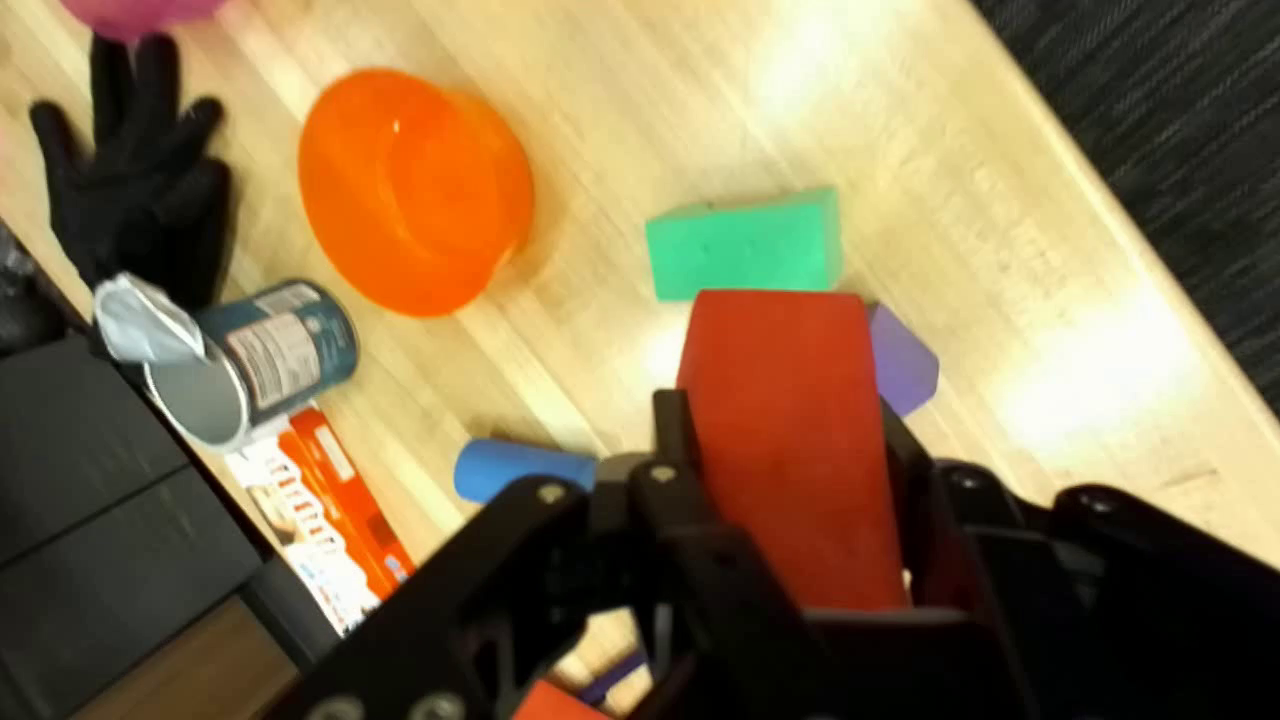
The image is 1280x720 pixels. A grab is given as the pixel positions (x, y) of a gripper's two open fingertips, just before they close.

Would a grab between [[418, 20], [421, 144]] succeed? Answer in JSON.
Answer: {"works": true}

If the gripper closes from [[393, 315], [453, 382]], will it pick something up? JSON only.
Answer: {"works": false, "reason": "misses"}

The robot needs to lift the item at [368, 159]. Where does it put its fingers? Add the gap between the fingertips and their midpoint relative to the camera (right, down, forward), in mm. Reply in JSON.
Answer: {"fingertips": [[449, 254], [469, 320]], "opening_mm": 37, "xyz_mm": [-98, -39, 395]}

